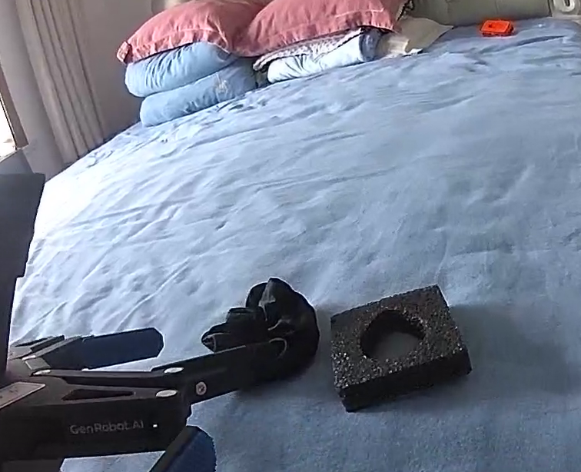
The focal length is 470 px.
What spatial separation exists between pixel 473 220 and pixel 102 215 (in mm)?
659

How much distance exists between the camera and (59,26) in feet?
7.001

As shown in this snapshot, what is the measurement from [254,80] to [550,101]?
1.297m

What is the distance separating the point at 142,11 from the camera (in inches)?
94.13

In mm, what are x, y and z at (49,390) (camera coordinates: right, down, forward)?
(-92, 52, 153)

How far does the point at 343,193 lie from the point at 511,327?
27.6 cm

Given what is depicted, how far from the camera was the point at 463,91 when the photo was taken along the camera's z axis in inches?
29.59

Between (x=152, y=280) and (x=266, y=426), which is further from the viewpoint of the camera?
(x=152, y=280)

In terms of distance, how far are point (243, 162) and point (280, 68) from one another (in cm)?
104.5

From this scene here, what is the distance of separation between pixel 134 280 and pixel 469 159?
37.6 cm

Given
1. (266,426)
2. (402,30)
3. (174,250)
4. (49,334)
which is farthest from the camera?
(402,30)

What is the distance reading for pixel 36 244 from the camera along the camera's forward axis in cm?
84.3

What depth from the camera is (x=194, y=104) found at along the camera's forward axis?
1.787 metres

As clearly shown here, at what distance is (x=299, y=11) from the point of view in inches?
59.98

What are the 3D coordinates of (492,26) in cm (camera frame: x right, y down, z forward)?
(60.9, -70.4, 133.1)

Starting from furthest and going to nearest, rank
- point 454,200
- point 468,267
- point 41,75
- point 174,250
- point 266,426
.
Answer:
point 41,75 → point 174,250 → point 454,200 → point 468,267 → point 266,426

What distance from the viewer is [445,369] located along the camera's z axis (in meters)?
0.212

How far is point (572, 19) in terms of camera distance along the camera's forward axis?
1400 mm

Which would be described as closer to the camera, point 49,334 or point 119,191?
point 49,334

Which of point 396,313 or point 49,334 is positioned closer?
point 396,313

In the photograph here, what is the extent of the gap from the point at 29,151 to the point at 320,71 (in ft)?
5.226

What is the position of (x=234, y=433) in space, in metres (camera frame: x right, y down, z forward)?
(-0.033, 0.102, 0.235)

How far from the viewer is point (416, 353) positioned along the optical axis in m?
0.220
